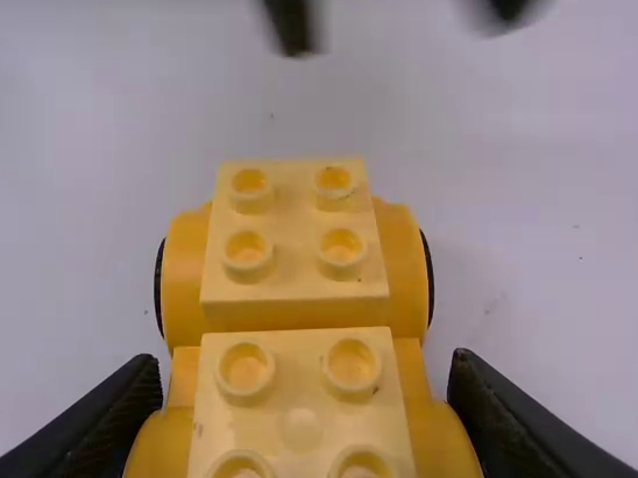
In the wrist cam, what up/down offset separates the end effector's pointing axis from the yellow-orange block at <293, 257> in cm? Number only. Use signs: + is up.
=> 3.0
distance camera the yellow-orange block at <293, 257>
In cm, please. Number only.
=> 8.1
